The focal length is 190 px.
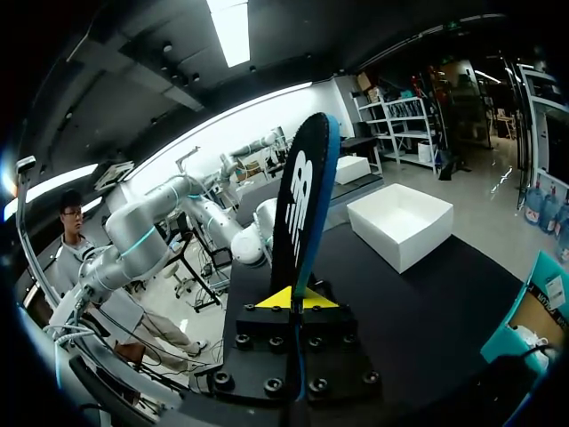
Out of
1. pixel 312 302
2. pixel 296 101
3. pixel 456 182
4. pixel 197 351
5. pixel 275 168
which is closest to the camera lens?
pixel 312 302

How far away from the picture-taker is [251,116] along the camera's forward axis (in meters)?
3.969

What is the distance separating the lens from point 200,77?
2.688 meters

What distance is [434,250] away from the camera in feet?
1.840

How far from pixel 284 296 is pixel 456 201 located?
2.754m

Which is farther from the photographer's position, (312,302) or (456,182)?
(456,182)

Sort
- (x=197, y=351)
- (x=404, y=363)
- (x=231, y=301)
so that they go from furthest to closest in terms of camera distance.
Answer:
(x=197, y=351) → (x=231, y=301) → (x=404, y=363)

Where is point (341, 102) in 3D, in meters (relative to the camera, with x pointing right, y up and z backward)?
(1.153, 3.057, -4.139)

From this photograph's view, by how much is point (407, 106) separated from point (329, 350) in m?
3.841

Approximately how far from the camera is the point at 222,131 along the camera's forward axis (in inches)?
155.61

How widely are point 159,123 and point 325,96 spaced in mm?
4475

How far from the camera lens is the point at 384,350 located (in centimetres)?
35.6

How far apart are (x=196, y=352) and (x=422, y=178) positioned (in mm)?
4028

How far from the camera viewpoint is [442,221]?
515mm

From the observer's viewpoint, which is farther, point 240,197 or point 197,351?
point 240,197

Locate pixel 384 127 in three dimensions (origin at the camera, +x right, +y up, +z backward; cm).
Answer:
(216.6, 228.7, -392.1)

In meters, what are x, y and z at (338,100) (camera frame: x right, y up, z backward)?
(1.067, 3.150, -4.152)

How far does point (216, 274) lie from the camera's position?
193.7 centimetres

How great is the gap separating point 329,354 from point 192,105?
4.696m

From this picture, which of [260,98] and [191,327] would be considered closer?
[191,327]

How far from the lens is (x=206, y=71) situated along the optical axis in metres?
2.569

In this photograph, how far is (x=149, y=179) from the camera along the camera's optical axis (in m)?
3.862

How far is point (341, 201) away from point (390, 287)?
902 mm
